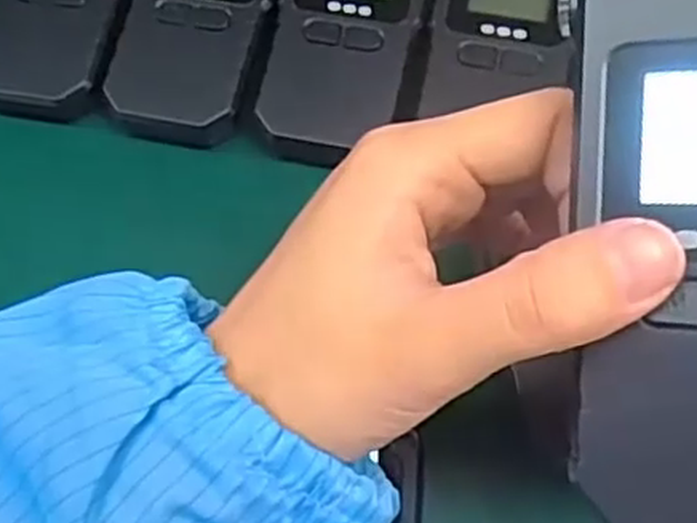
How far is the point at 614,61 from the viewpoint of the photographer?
0.188m

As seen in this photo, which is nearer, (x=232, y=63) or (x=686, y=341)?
(x=686, y=341)

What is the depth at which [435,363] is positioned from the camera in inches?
7.44

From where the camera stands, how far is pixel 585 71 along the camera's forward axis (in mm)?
191

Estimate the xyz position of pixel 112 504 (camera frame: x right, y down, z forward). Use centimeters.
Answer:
(-5.2, 5.4, 19.9)

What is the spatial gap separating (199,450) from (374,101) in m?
0.169

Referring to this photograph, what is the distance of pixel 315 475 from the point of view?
0.209 m

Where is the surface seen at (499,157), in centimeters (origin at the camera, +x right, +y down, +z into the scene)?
(3.5, -2.4, 21.0)

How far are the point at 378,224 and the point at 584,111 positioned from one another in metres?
0.051

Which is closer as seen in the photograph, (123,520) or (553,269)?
(553,269)

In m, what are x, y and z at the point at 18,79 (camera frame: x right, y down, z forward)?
(-0.127, -0.070, 0.338)

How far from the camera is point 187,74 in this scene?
337 mm

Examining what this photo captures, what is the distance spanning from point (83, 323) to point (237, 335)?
44 mm

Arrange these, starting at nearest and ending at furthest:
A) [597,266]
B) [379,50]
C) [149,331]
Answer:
[597,266] < [149,331] < [379,50]

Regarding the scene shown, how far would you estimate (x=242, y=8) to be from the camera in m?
0.345

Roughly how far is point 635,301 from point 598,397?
0.023 meters

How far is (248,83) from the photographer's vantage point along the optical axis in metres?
0.336

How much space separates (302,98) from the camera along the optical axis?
0.333 m

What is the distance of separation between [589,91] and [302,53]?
0.550 feet

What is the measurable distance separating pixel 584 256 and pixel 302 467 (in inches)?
3.13

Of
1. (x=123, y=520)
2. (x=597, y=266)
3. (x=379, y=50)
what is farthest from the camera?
(x=379, y=50)

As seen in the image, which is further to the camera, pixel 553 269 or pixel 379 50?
pixel 379 50

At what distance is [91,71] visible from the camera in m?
0.339
